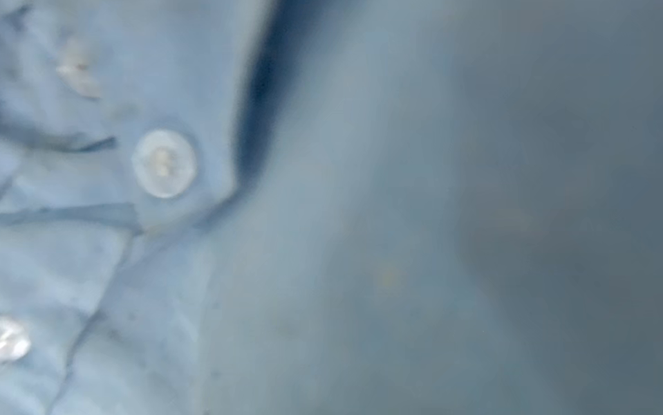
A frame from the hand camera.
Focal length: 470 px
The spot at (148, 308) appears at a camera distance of 9.1 cm.
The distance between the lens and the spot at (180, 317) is 9.2 cm.
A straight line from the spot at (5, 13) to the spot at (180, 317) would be 6.1 cm long.
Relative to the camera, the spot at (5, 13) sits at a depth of 7.0 cm.
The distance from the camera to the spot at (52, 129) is 7.8 cm.
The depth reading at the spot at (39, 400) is 9.5 cm.
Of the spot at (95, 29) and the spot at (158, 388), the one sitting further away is the spot at (158, 388).
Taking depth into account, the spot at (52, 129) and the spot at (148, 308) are 3.8 cm apart.
